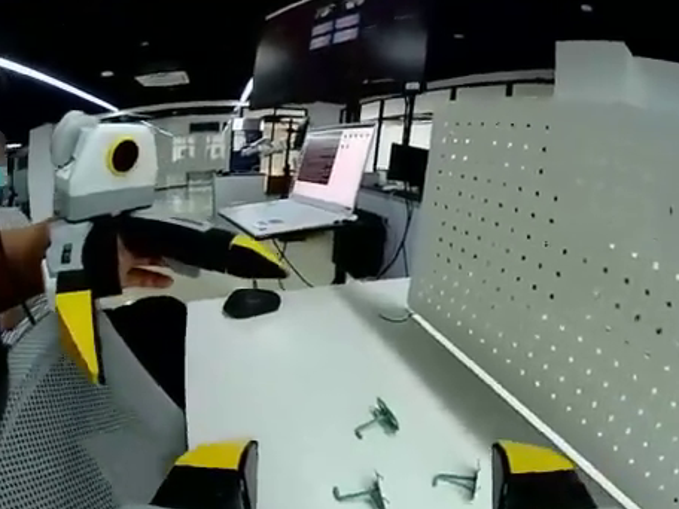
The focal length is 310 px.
How far is the laptop at (298, 192) from me, looking through this camera, in inches? Just the number.
Answer:
38.0
quick q: the hooks at (365, 496) under 20 in from the cam? (yes/no)
Answer:
yes
For the dark overhead screen at (343, 36) and the mounting plate at (618, 319), whose distance to the camera is larger?
Answer:
dark overhead screen
Taking depth into account, what's the distance between the black mouse at (250, 302) and the dark overhead screen at (343, 36), in inches? Just the number.
Answer:
25.2
closer to camera: the point at (390, 46) or the point at (194, 225)?
Answer:
point at (194, 225)
Does the black mouse at (250, 302) sit beyond the 50 in mark from the camera? (yes/no)
Answer:
no
Determine whether the point at (623, 423) is positioned at a distance of less than 3 in from the camera. (yes/no)
Answer:
no
Say the depth of the point at (447, 369). Measure in inches. Just the number.
Answer:
15.6
